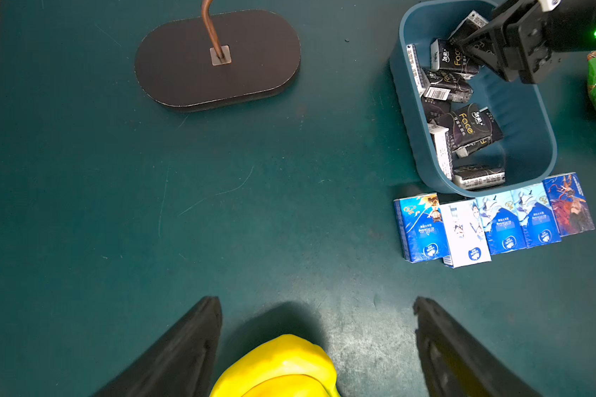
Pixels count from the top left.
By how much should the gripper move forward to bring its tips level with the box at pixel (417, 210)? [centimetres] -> Approx. 18.6 cm.
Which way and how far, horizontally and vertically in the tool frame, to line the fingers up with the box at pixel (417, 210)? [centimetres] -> It's 12.4 cm to the right and 7.9 cm down in the gripper's frame.
